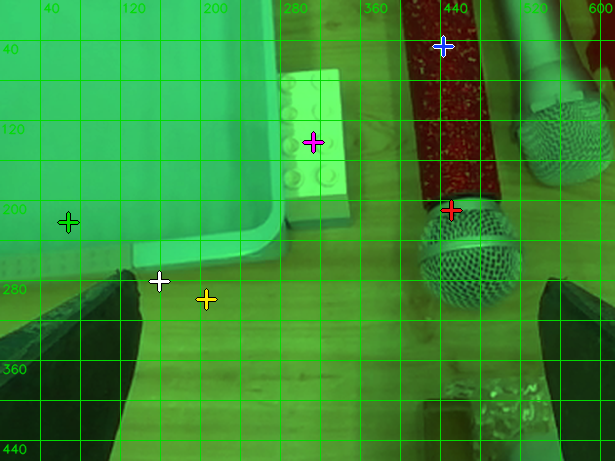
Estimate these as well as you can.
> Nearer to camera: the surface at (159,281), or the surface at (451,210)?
surface at (451,210)
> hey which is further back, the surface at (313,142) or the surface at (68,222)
surface at (68,222)
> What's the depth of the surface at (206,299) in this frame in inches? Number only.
15.3
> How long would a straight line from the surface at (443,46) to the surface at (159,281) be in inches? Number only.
7.6
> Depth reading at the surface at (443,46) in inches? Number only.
14.5
